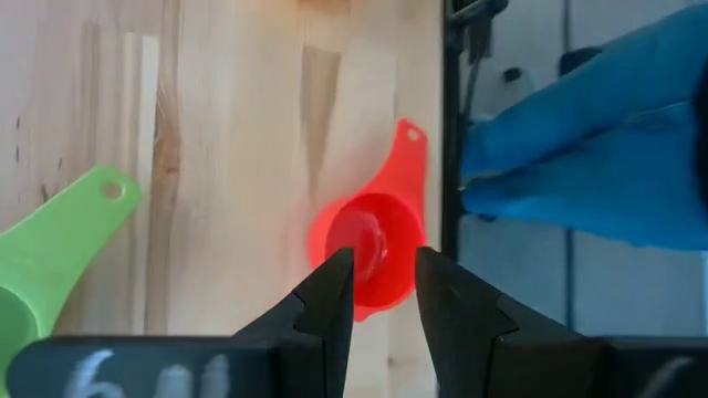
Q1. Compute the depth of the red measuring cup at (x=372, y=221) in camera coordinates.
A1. roughly 0.267 metres

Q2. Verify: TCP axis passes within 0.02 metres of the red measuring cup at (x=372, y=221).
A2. no

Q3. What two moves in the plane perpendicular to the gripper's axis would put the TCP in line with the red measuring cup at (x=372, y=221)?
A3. 0.001 metres right, then 0.049 metres down

